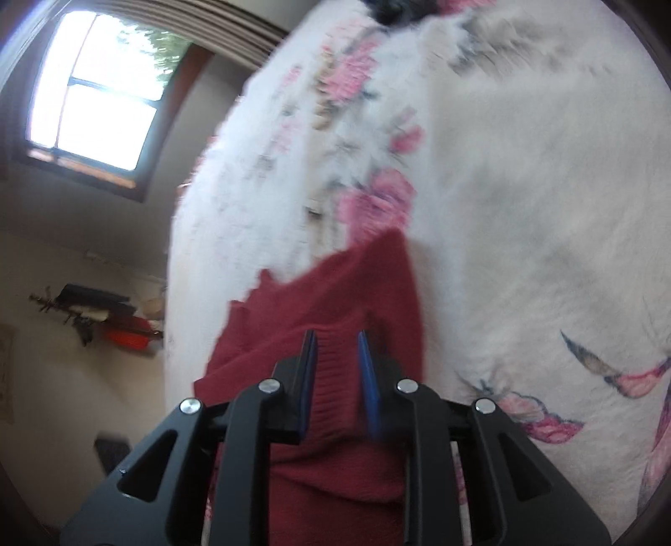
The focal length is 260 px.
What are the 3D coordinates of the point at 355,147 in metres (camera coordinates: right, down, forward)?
(0.018, -0.125, 0.229)

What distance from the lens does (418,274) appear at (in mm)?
152

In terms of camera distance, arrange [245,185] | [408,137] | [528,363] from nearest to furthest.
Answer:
[528,363], [408,137], [245,185]

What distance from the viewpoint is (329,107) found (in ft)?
0.953

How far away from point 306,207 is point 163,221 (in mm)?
2316

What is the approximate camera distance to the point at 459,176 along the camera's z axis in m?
0.137

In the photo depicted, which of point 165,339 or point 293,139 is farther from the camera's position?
point 165,339

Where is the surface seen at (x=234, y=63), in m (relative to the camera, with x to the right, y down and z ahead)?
(-0.620, -1.303, 1.097)

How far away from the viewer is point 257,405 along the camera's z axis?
0.065m

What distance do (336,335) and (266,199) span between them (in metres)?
0.283

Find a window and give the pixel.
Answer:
(97,93)

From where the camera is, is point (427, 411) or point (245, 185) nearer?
point (427, 411)

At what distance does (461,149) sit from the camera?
0.136 metres

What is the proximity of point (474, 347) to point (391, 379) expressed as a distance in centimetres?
6.2

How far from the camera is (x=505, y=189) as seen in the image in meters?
0.113

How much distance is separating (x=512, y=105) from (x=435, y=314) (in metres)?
0.144

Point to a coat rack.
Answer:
(92,311)

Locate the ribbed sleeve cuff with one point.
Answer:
[336, 370]

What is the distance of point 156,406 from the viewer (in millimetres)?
1753

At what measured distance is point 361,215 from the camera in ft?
0.669
